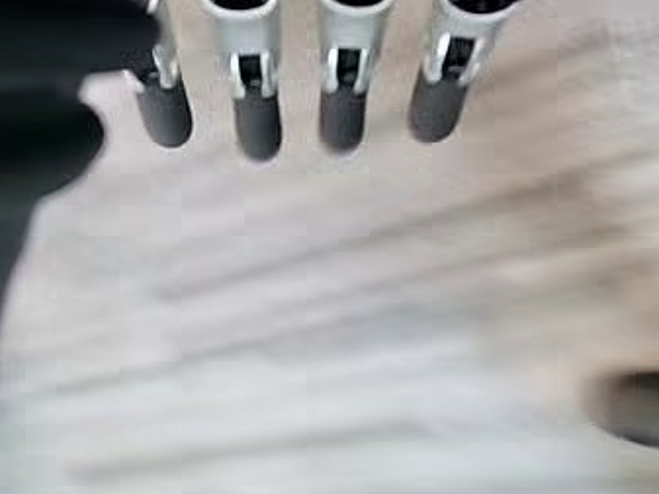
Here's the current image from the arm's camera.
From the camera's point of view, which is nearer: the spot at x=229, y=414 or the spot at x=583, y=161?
the spot at x=583, y=161
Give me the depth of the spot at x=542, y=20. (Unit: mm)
~555 millimeters
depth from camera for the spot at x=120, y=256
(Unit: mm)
~695 millimeters
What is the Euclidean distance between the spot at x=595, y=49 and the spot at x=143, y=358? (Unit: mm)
~544 millimeters
